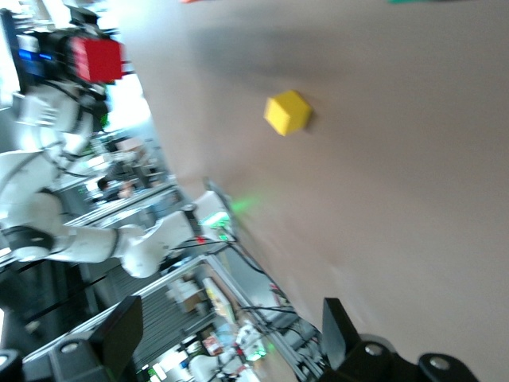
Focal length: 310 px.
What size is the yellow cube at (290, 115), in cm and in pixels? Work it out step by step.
Real size ≈ 7.4 cm
Endpoints: (273, 97), (302, 128)
Size in the image = √((302 − 273)² + (128 − 97)²) = 42 px
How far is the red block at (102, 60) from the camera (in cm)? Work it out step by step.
Real size ≈ 6.4 cm
Endpoints: (75, 60), (121, 60)
Size in the image = 121 − 75 = 46 px
Distance from the camera = focal length × real size ÷ size in the image = 310 × 6.4 ÷ 46 = 43.1 cm
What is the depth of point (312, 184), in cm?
60.4
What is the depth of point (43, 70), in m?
0.475
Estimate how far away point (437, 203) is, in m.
0.388
